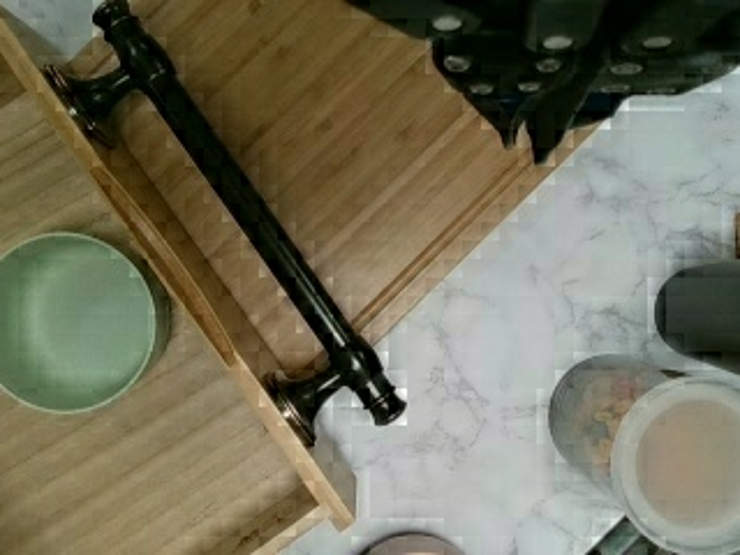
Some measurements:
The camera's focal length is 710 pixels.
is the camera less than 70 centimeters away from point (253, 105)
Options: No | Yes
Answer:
Yes
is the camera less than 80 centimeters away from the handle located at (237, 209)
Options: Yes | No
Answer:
Yes
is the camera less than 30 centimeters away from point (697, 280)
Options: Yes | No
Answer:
No
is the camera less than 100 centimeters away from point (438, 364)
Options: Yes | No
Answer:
Yes
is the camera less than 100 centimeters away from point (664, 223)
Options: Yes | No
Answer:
Yes
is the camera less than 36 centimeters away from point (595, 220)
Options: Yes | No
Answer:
No
